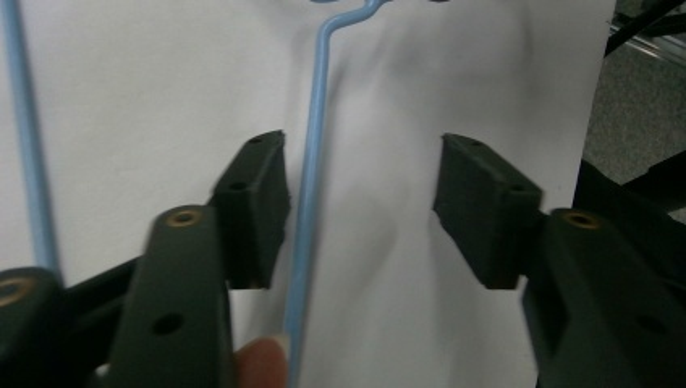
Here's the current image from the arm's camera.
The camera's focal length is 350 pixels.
1. Camera distance of the surface at (348,286)? No need to be exact.
4 inches
2. From the camera, how far is the surface at (641,91)? No need to be exact.
30 inches
3. Find the distance between the surface at (104,244) and the camera. No need to be exact.
4 inches
4. distance from camera to the surface at (605,134)? No need to be exact.
29 inches
5. Is the surface at (162,188) more than 6 inches from where the picture was taken?
no
